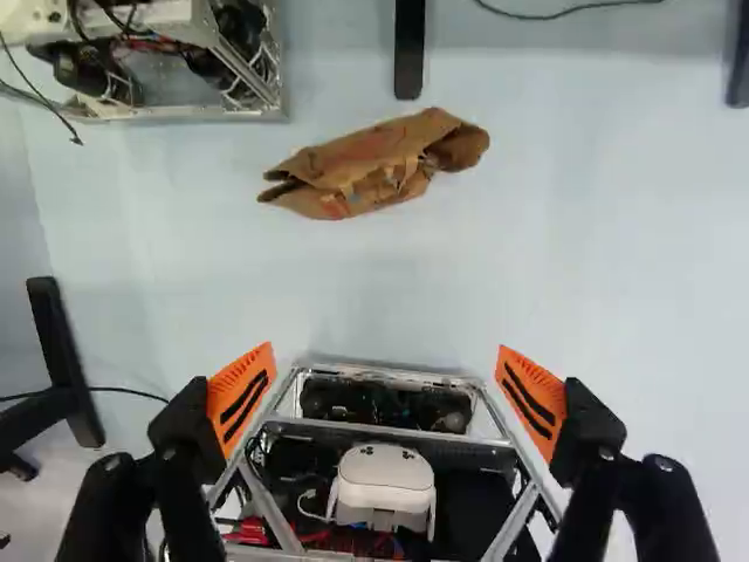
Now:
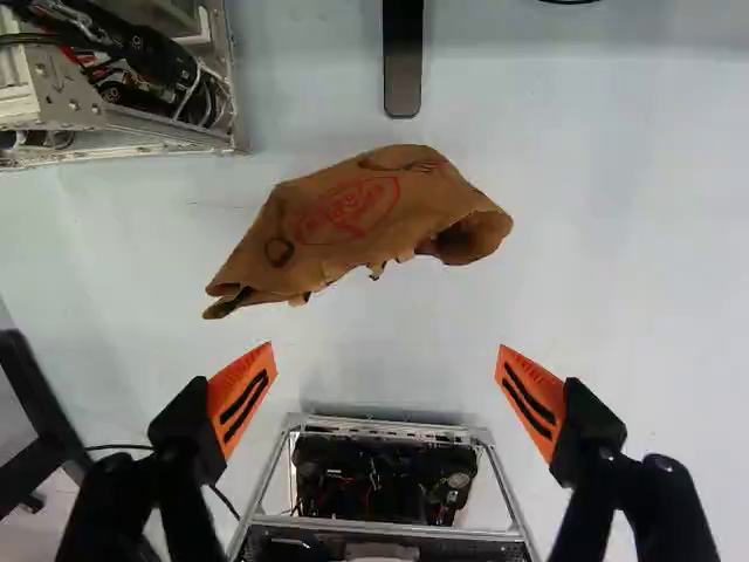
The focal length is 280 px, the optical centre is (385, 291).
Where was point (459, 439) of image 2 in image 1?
[454, 386]
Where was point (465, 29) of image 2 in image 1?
[457, 36]
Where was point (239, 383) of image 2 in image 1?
on the gripper
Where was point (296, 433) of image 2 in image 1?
[304, 374]
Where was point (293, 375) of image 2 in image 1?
[304, 325]
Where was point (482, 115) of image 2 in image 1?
[471, 99]
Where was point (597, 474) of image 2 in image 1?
on the gripper
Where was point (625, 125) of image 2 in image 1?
[583, 110]
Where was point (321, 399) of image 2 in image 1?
[327, 351]
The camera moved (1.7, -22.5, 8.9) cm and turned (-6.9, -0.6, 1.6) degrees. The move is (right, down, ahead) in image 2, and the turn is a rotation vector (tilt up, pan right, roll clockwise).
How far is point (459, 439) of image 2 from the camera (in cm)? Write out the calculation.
Match in image 1: (454, 386)
Lens distortion: small
Corrected for the turn = (454, 386) rotated by (6.9, 0.6, -1.6) degrees = (457, 348)
Parallax in y = 348 − 439 = -91 px
Pixels from centre = 348 − 291 = 57 px
Depth = (focal length × move down − pixels from centre × move ahead) / parallax = (280 × (-22.5) − 57 × 8.9) / (-91) = (-6300 − 507.3) / (-91) = -6807.3 / (-91) = 74.8 cm
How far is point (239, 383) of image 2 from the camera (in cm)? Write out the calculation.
Match in image 1: it moves with the camera, so can't triangulate
Depth ≈ 13.8 cm
